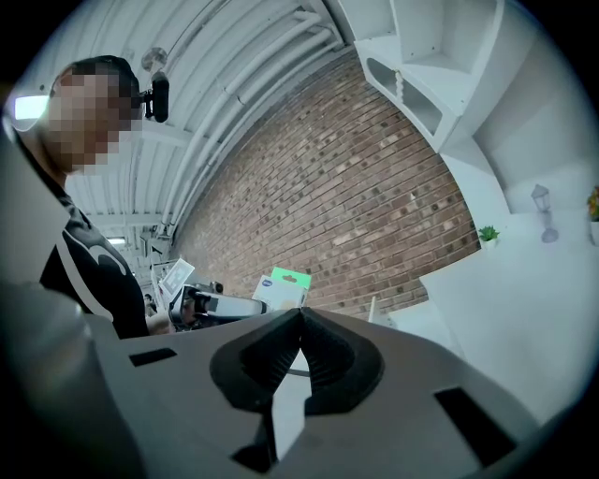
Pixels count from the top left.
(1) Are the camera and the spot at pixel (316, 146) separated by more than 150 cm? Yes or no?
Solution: No
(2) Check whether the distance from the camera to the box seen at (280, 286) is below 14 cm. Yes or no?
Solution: No
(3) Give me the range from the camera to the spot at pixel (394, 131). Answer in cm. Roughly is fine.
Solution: 64 cm
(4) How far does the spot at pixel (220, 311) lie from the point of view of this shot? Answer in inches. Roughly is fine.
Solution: 6 in
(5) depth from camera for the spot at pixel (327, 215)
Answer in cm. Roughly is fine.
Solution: 91 cm
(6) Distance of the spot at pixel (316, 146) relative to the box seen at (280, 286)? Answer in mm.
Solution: 1039 mm
